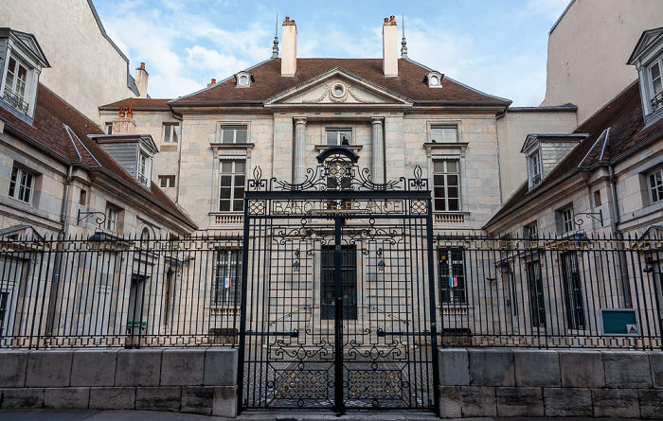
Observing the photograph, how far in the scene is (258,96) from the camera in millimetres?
20812

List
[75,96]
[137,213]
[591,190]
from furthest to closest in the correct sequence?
[75,96]
[137,213]
[591,190]

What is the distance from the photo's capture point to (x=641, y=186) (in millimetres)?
11008

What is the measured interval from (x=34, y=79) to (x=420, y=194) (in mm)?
11081

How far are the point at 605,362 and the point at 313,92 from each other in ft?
52.6

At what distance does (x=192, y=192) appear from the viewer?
19.9 m

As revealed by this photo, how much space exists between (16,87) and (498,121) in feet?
60.1

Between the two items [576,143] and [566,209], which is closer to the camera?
[566,209]

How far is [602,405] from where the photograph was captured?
652 cm

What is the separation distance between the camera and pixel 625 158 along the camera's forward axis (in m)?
11.4

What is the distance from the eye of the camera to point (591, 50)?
20.2 meters

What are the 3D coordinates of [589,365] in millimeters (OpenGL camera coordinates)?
(3673, -2211, -6602)

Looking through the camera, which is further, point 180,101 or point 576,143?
point 180,101

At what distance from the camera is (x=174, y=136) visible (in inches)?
838

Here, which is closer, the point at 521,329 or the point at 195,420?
the point at 195,420

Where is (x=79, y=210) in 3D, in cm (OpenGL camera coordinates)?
(-689, 0, -1266)

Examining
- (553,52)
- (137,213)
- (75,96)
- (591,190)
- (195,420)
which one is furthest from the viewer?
(553,52)

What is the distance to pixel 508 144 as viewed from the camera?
2100cm

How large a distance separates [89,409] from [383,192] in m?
5.43

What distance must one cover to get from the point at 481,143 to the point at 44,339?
17.6m

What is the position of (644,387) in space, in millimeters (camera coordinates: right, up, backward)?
(4402, -2491, -6523)

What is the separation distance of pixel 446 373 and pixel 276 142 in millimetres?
14883

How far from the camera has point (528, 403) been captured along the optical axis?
21.5 feet
